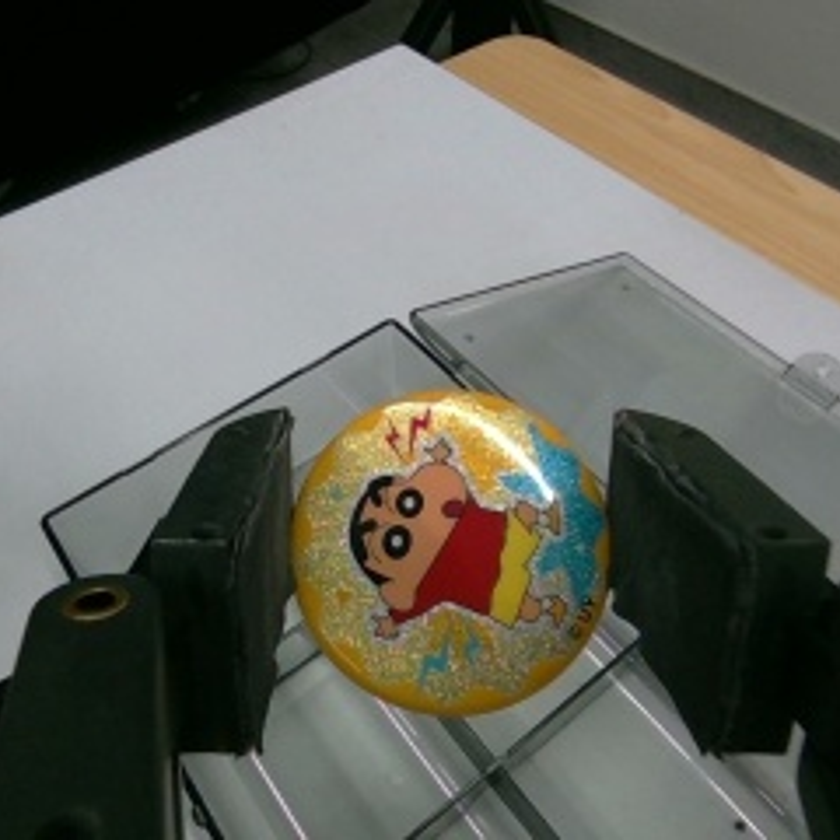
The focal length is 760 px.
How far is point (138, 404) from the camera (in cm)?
28.9
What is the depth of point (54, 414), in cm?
28.7
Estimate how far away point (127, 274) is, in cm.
33.4
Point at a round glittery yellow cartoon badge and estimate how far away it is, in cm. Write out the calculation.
Location: (449, 519)
Endpoints: (451, 393), (451, 715)
Size in the image = 715 - 393 = 322 px
Actual size: about 3.7 cm
Distance = focal length * actual size / size in the image = 760 * 3.7 / 322 = 8.7 cm
